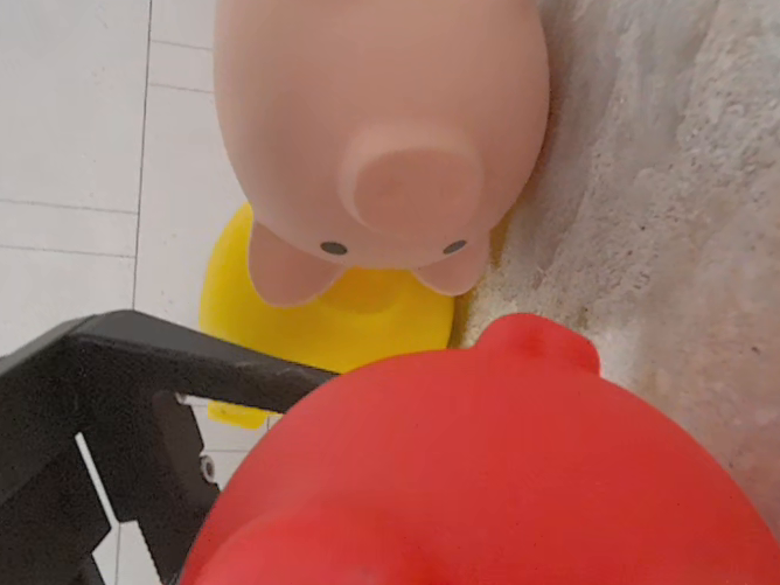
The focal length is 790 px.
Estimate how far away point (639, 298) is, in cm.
19.2
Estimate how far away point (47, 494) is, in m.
0.173
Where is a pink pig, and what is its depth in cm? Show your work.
Position in the image: (378, 51)
Edges: (215, 68), (547, 68)
Size in the image = 547 - 215 = 332 px
True size ≈ 9.2 cm
Distance = focal length × true size / size in the image = 790 × 9.2 / 332 = 21.9 cm
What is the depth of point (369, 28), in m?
0.203
